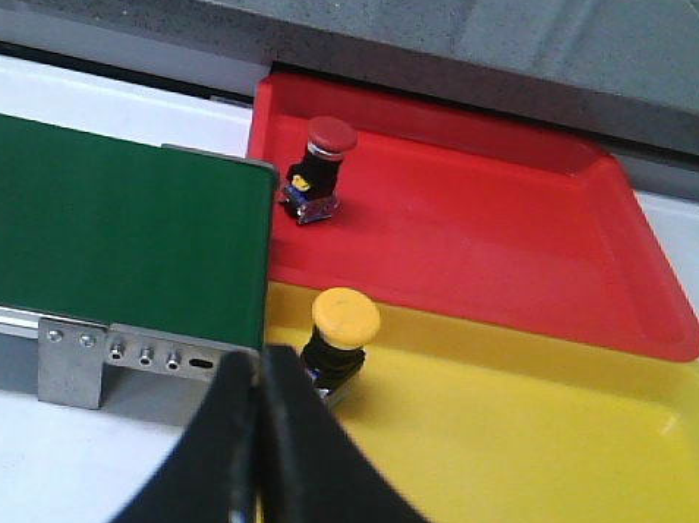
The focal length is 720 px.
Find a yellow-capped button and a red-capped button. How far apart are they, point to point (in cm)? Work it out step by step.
Yellow-capped button: pixel (346, 320), depth: about 38.1 cm
Red-capped button: pixel (330, 134), depth: about 50.4 cm
Difference across the image: about 11.1 cm
Depth difference = 50.4 - 38.1 = 12.3 cm
Straight-line distance = sqrt(difference across the image^2 + depth difference^2) = sqrt(11.1^2 + 12.3^2) = 16.6 cm
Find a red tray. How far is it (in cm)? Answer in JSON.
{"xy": [474, 217], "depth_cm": 58.8}
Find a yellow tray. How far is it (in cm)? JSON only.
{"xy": [564, 459], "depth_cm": 42.9}
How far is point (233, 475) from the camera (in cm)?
7.8
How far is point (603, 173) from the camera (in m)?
0.633
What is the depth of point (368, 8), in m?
0.632
